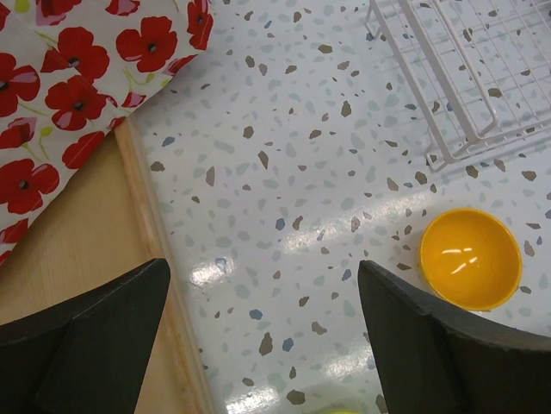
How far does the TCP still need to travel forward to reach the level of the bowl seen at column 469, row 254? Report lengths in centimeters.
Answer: ~15 centimeters
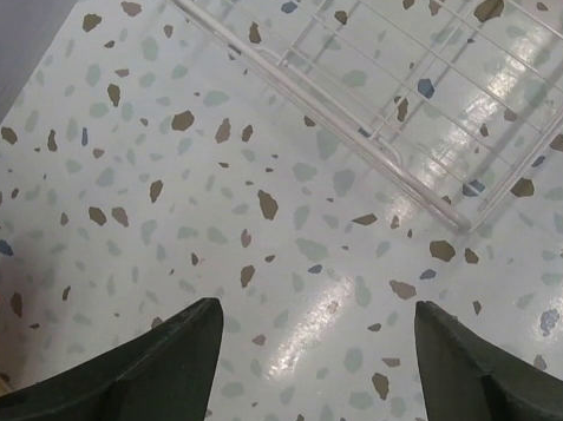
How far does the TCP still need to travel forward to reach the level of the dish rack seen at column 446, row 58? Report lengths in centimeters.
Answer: ~24 centimeters
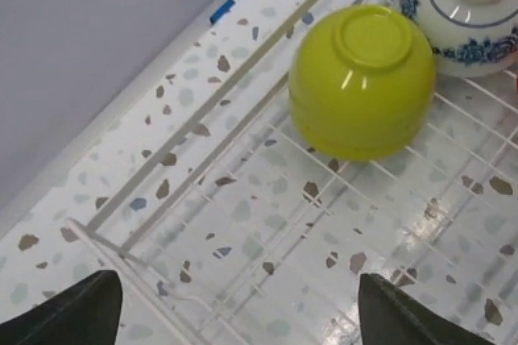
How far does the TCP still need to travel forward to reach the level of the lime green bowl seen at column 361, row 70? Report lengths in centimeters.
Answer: ~21 centimeters
